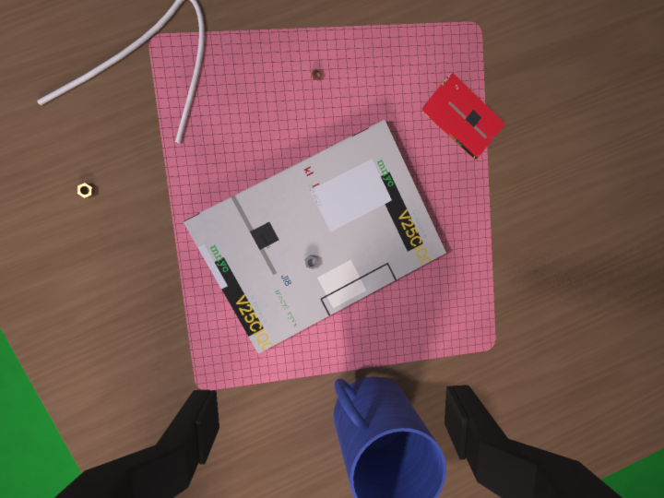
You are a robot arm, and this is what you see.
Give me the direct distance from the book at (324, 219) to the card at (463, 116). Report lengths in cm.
about 19.7 cm
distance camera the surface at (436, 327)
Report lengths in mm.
about 475 mm
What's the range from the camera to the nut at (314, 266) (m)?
about 0.427 m
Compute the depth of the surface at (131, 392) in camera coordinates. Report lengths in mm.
about 437 mm
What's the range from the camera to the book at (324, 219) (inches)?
about 16.9 in
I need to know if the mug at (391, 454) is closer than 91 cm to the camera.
yes
